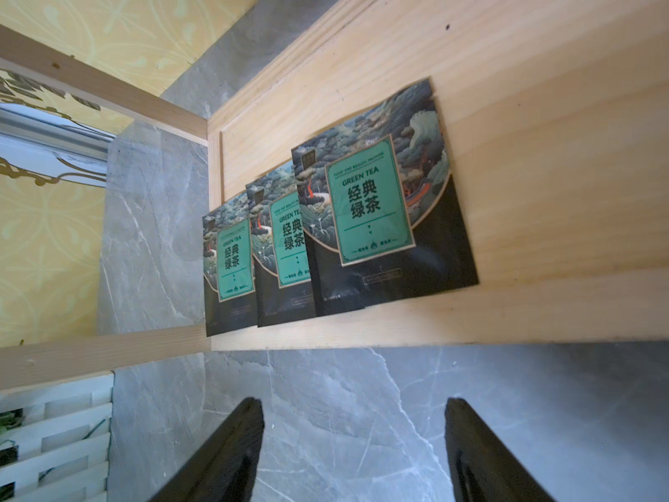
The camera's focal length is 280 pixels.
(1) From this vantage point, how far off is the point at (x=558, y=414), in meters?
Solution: Its depth is about 0.105 meters.
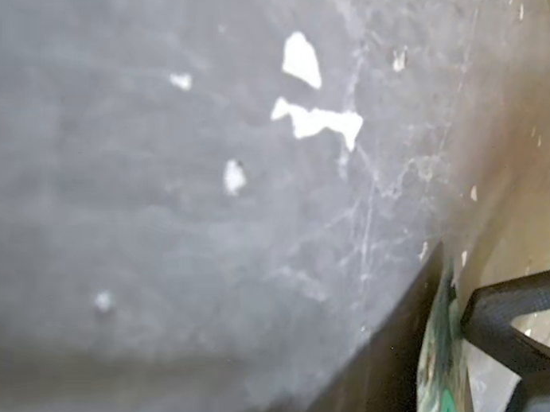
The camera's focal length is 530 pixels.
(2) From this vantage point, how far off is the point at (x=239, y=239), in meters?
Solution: Its depth is about 0.083 meters.
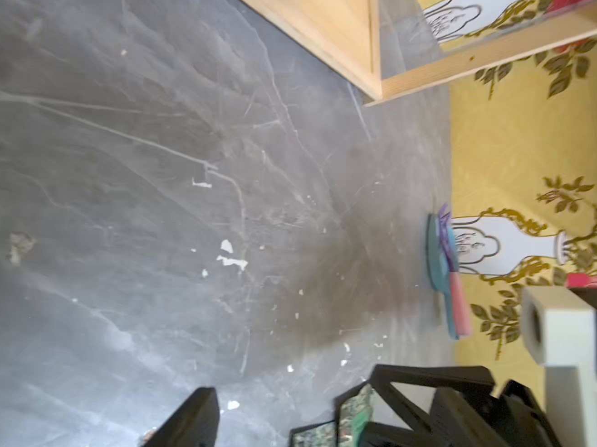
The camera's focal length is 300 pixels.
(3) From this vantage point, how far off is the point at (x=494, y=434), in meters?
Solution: Its depth is about 0.068 meters.
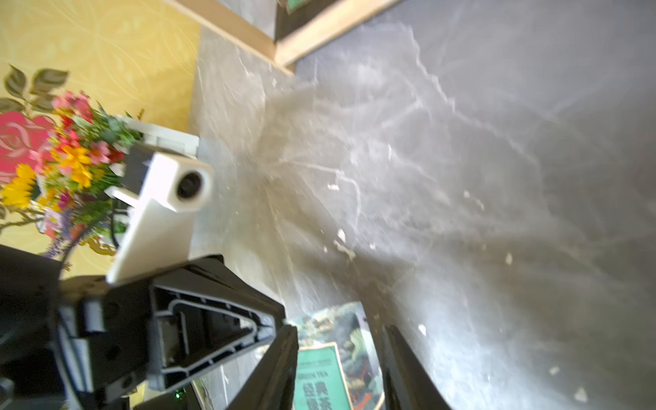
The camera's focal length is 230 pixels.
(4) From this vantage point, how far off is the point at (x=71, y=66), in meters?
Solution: Its depth is about 0.432 meters.
